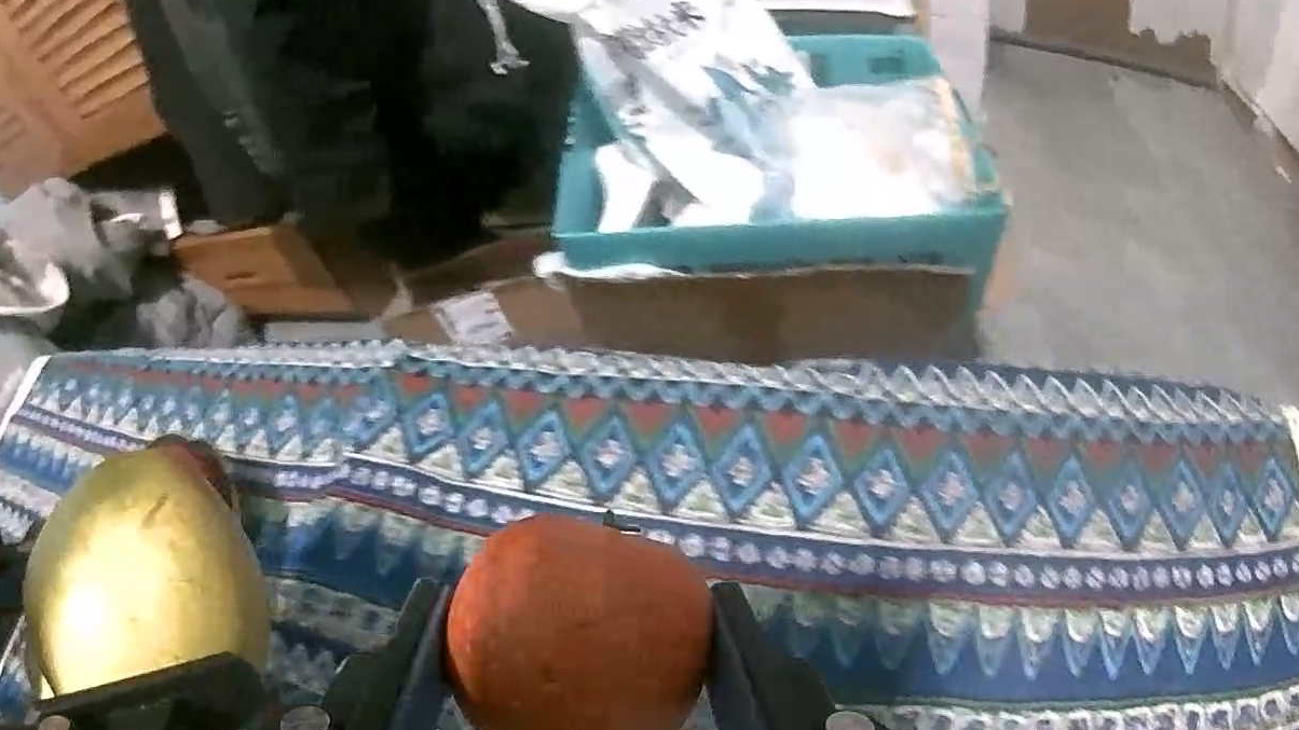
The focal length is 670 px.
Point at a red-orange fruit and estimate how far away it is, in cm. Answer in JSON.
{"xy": [575, 623], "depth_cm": 9.5}
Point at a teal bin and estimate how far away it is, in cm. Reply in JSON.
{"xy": [958, 239], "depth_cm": 41.5}
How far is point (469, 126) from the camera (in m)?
0.615
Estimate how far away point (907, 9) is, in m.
0.510
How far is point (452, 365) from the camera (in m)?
0.396
